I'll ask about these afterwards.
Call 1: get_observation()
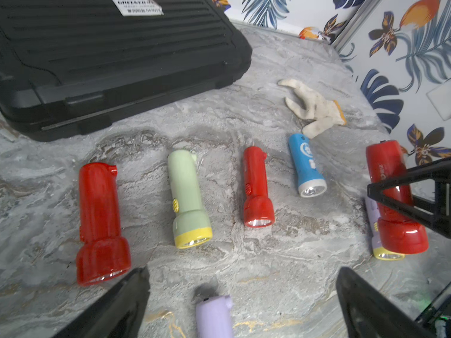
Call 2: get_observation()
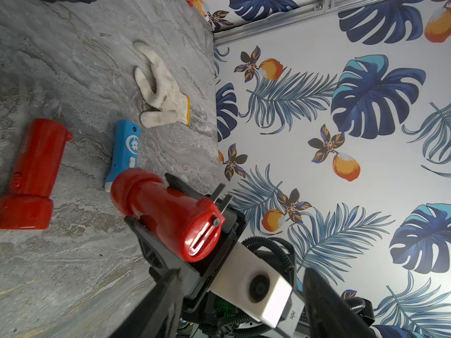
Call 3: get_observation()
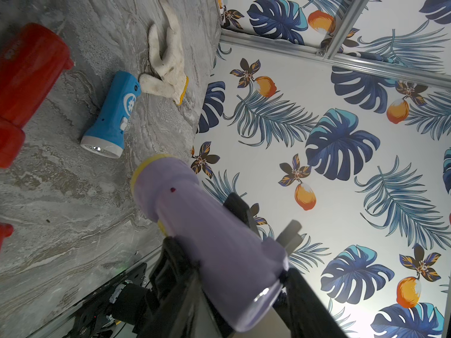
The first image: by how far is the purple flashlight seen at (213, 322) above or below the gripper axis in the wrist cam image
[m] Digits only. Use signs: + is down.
0.143
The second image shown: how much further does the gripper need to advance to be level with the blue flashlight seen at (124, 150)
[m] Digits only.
0.244
